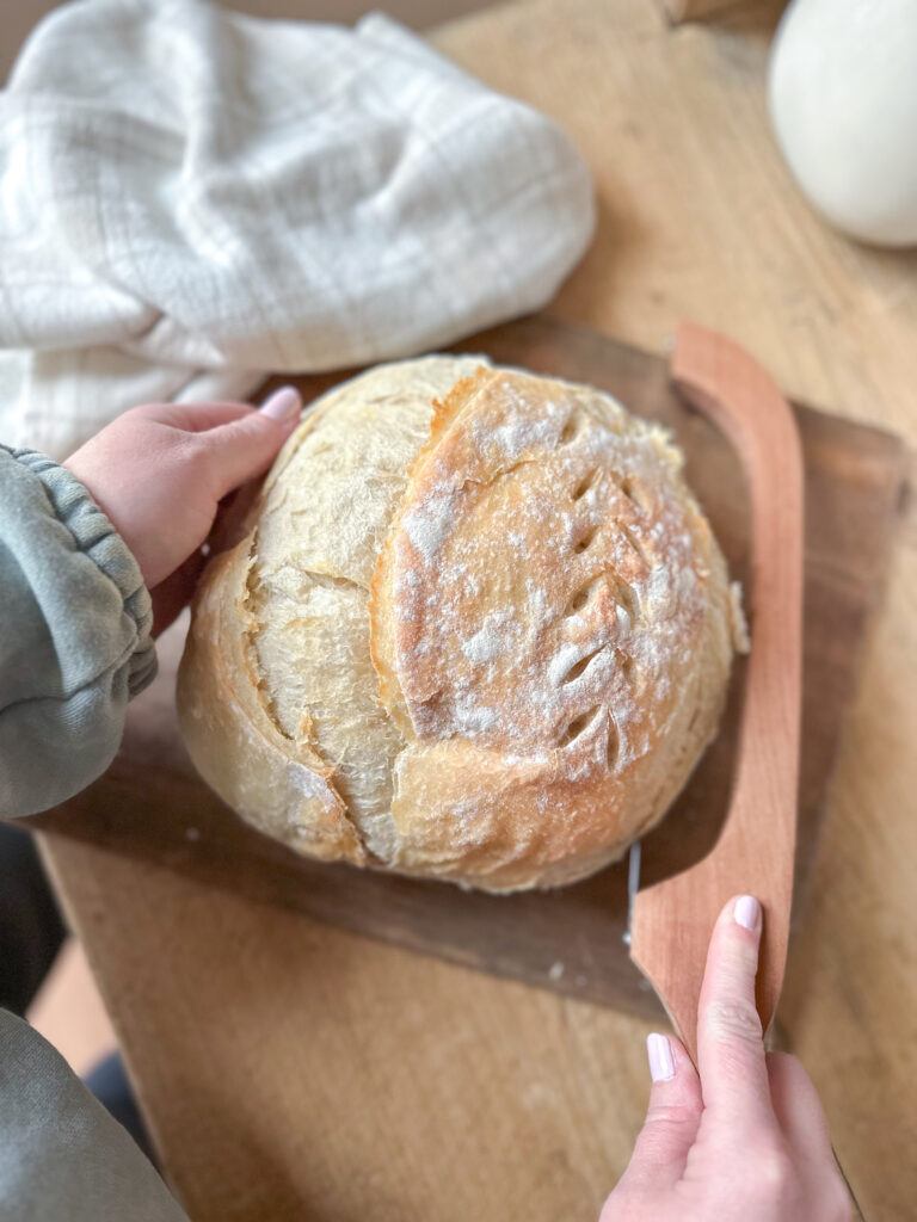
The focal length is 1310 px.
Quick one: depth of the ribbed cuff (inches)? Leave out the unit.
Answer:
16.9
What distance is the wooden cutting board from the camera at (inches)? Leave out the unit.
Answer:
22.3
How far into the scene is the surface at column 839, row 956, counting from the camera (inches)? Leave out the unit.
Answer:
22.3
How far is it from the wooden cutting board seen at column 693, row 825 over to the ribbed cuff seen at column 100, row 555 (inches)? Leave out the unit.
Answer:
11.1
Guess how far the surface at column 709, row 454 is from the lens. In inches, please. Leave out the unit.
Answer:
23.8
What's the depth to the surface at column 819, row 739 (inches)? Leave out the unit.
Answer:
22.8
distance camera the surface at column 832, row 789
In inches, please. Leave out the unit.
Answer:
23.1
